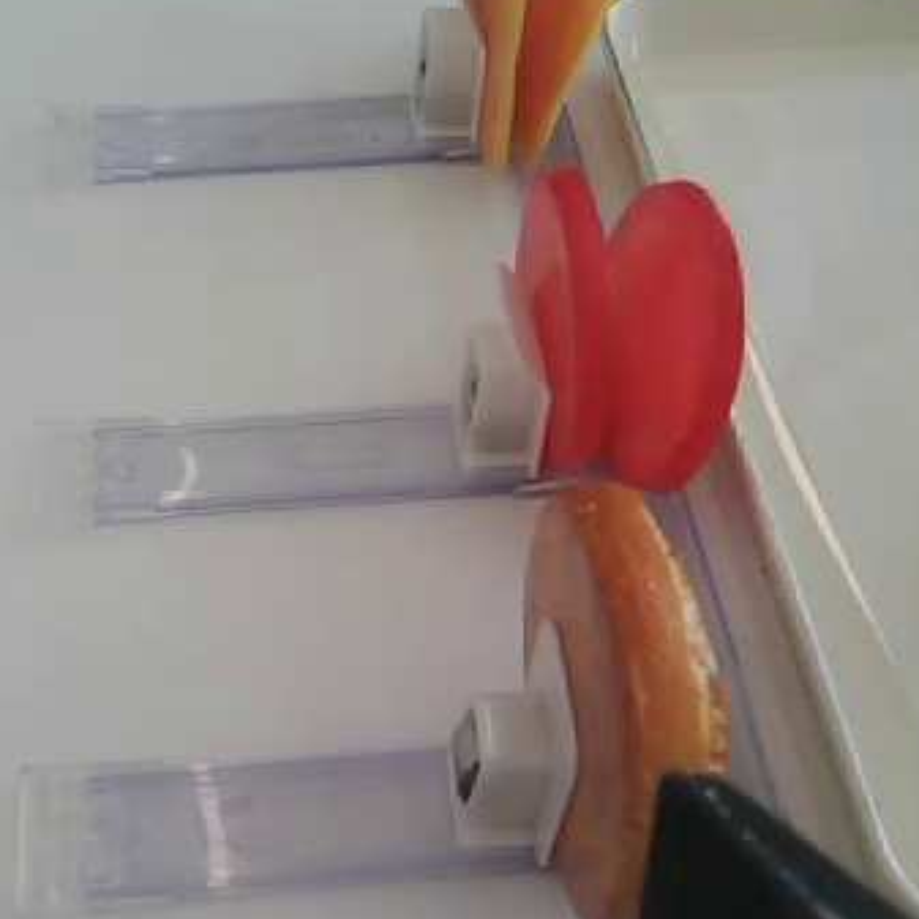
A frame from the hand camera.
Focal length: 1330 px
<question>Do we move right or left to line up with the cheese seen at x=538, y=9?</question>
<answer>Right.</answer>
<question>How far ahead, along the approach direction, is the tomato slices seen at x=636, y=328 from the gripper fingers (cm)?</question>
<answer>24.4 centimetres.</answer>
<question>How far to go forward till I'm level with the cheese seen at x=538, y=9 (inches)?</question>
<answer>13.5 inches.</answer>
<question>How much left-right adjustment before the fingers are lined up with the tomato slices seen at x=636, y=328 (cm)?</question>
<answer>Right: 9.1 centimetres.</answer>
